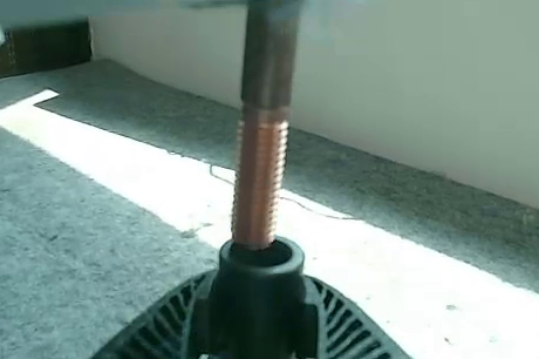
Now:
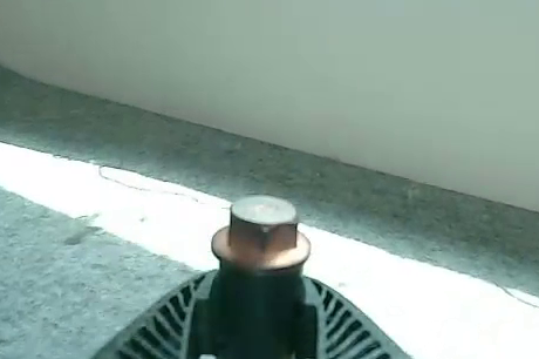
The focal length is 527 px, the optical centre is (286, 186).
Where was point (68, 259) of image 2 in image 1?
[183, 252]
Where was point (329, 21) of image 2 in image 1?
[451, 36]
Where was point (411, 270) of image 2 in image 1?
[527, 300]
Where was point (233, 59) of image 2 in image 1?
[345, 69]
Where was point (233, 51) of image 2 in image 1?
[346, 61]
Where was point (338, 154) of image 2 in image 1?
[445, 171]
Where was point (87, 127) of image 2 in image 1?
[199, 127]
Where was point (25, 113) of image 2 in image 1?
[143, 109]
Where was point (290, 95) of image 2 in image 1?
[400, 108]
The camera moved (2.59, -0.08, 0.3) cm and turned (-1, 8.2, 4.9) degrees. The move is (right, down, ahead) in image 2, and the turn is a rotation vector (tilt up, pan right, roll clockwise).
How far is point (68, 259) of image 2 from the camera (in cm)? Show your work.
Match in image 1: (183, 252)
Lens distortion: small
Without the rotation = (183, 252) rotated by (1, -8.2, -4.9) degrees = (108, 257)
Disparity in x = 108 - 68 = 40 px
Pixels from centre = 108 - 286 = -178 px
Depth = (focal length · move right - pixels from centre · move ahead) / disparity = (527 · 2.59 - (-178) · 0.3) / 40 = (1364.93 - (-53.4)) / 40 = 1418.33 / 40 = 35.5 cm
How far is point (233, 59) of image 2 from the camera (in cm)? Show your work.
Match in image 1: (345, 69)
Lens distortion: small
Without the rotation = (345, 69) rotated by (1, -8.2, -4.9) degrees = (259, 58)
Disparity in x = 259 - 233 = 26 px
Pixels from centre = 259 - 286 = -27 px
Depth = (focal length · move right - pixels from centre · move ahead) / disparity = (527 · 2.59 - (-27) · 0.3) / 26 = (1364.93 - (-8.1)) / 26 = 1373.03 / 26 = 52.8 cm
